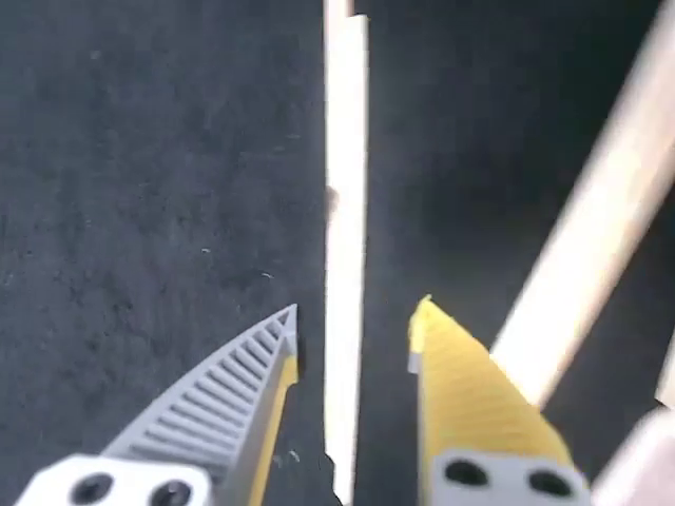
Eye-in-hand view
1. What is the depth value of the single chopstick @ 345,190?
about 182 mm
2. Depth estimate for pixel 280,211, please.
about 186 mm
3. What distance separates pixel 117,21 from the camera?
about 174 mm
4. Checking: how far is pixel 593,30 from my camera right now?
about 167 mm
5. I want to know how far pixel 60,460 is from the camera.
about 215 mm
6. Can you measure the single chopstick @ 345,190 to pixel 280,211?
about 27 mm
7. depth from camera for pixel 78,47
about 177 mm
8. I'm trying to figure out if pixel 174,215 or pixel 274,396 is closer to the camera. Which?
pixel 274,396
